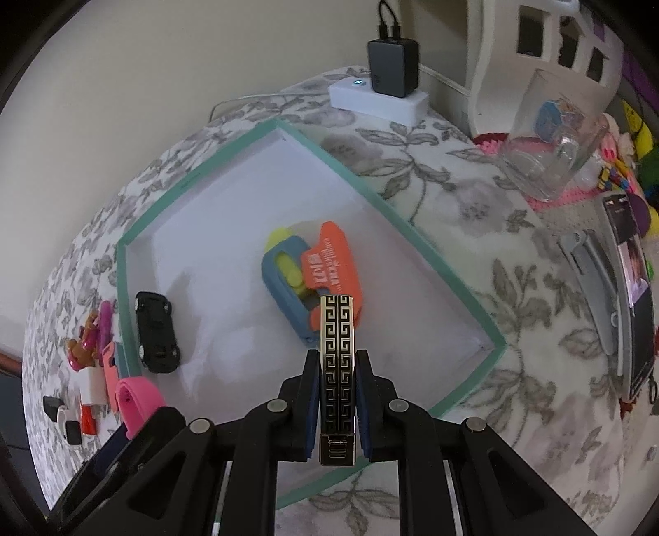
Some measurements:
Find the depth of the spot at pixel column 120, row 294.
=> The distance from the camera to the spot at pixel column 120, row 294 comes out to 7.4 inches.
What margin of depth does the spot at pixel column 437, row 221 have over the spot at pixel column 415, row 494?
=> Compared with the spot at pixel column 415, row 494, the spot at pixel column 437, row 221 is farther from the lens by 5.2 inches.
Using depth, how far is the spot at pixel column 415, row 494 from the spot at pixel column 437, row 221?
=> The actual distance between the spot at pixel column 415, row 494 and the spot at pixel column 437, row 221 is close to 6.9 inches.
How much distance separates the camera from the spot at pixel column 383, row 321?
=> The spot at pixel column 383, row 321 has a depth from the camera of 6.1 inches.
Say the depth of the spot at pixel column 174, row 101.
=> The range from the camera to the spot at pixel column 174, row 101 is 10.8 inches.
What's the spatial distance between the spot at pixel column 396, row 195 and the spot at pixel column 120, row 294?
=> The distance separating the spot at pixel column 396, row 195 and the spot at pixel column 120, row 294 is roughly 10.9 inches.
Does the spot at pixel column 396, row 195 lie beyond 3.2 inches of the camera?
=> Yes.
